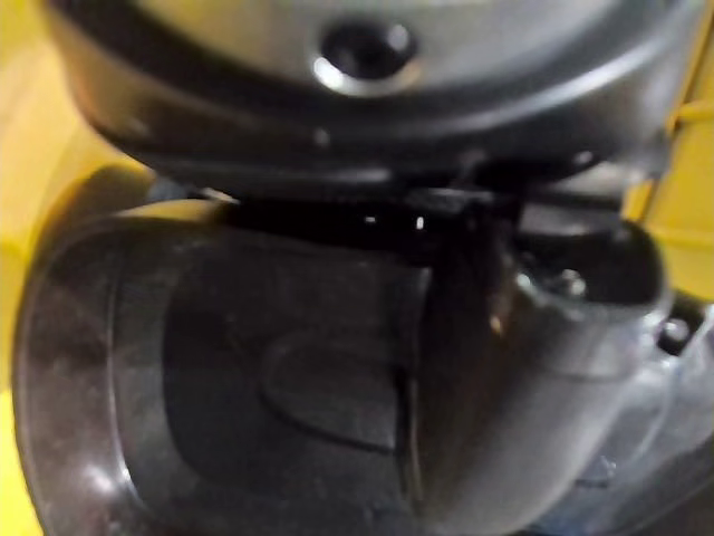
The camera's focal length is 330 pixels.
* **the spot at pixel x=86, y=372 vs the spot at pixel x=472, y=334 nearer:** spot at pixel x=472, y=334
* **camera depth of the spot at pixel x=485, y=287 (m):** 0.050
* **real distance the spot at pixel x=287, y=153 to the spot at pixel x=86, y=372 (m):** 0.088
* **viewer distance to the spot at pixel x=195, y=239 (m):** 0.071
